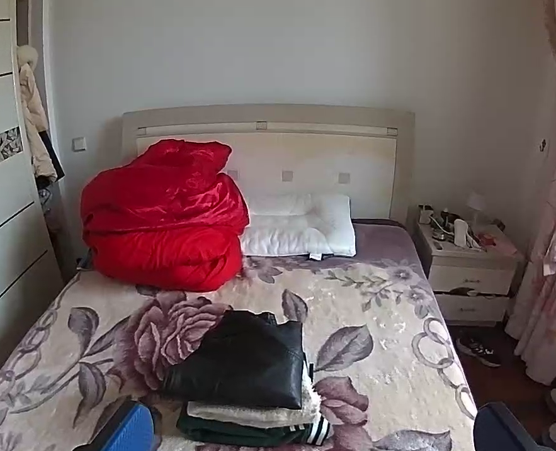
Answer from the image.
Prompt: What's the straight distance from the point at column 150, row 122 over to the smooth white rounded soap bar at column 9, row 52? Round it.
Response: not in this picture

Prompt: Compute the norm of the vector from the point at column 63, row 78 to the point at column 46, row 42. Round it.
Response: 0.2 metres

Prompt: I need to know which is nearer the camera, the nightstand or the point at column 146, row 309.
Response: the point at column 146, row 309

